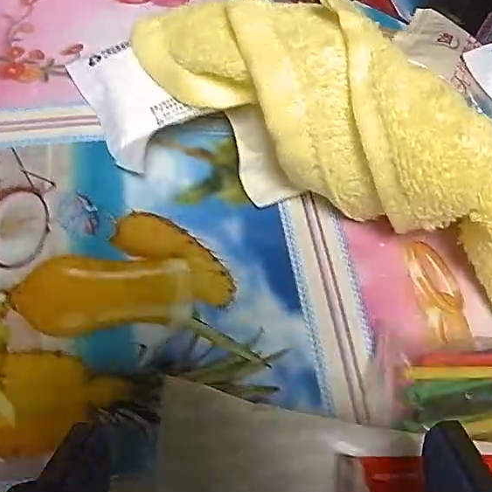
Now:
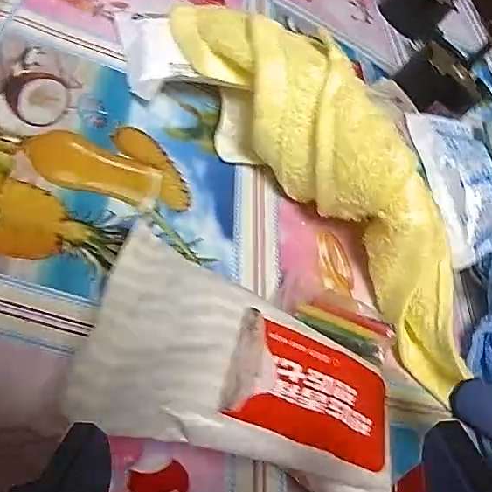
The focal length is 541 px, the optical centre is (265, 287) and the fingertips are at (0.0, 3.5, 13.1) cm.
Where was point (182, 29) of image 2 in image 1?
[151, 59]
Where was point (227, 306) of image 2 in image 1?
[310, 465]
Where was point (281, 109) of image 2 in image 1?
[306, 123]
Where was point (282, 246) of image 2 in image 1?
[364, 288]
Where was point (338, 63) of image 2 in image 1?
[357, 32]
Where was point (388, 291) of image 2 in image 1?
out of view
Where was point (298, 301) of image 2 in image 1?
[401, 363]
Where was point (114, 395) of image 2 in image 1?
out of view
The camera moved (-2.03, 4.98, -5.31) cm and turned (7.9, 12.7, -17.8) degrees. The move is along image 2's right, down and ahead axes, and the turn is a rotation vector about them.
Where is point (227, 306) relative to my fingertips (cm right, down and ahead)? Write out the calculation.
Same point in image 1: (310, 465)
Lens distortion: small
Without the rotation = (310, 465) rotated by (-7.9, -12.7, 17.8) degrees = (117, 542)
Disparity in y = 542 - 306 = 236 px
Pixels from centre = 542 - 287 = 255 px
Depth = (focal length · move down - pixels from centre · move ahead) / disparity = (541 · 4.98 - 255 · (-5.31)) / 236 = (2694.18 - (-1354.05)) / 236 = 4048.23 / 236 = 17.2 cm
Right of the camera = (x - centre x) · depth / focal length = (227 - 265) · 17.2 / 541 = -1.2 cm
Down from the camera = (y - centre y) · depth / focal length = (306 - 287) · 17.2 / 541 = 0.6 cm
Offset = (right, down, depth) - fingertips = (-1.2, 0.6, 17.2) - (0.0, 3.5, 13.1) = (-1.2, -2.9, 4.1) cm
Would closing now pinch that exact spot? no
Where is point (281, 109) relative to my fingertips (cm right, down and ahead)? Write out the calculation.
Same point in image 1: (306, 123)
Lens distortion: small
Without the rotation = (306, 123) rotated by (-7.9, -12.7, 17.8) degrees = (223, 202)
Disparity in y = 202 - 109 = 93 px
Pixels from centre = 202 - 287 = -85 px
Depth = (focal length · move down - pixels from centre · move ahead) / disparity = (541 · 4.98 - (-85) · (-5.31)) / 93 = (2694.18 - 451.35) / 93 = 2242.83 / 93 = 24.1 cm
Right of the camera ≈ 0.8 cm
Down from the camera ≈ -8.3 cm
Offset = (right, down, depth) - fingertips = (0.8, -8.3, 24.1) - (0.0, 3.5, 13.1) = (0.8, -11.8, 11.0) cm
Would closing now pinch that exact spot? no
